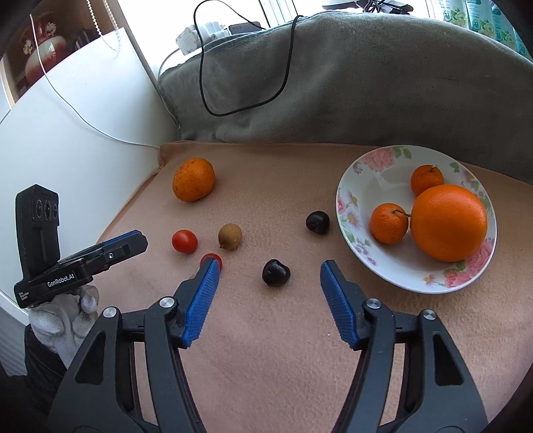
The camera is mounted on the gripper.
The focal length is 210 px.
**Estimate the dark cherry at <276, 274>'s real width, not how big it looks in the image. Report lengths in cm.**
2.4 centimeters

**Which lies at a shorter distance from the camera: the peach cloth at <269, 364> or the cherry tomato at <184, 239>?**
The peach cloth

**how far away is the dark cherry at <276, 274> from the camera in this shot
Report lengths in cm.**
17.3 centimeters

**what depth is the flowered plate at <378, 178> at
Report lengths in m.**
0.205 meters

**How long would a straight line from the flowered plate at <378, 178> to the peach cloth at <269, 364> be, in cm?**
21.6 centimeters

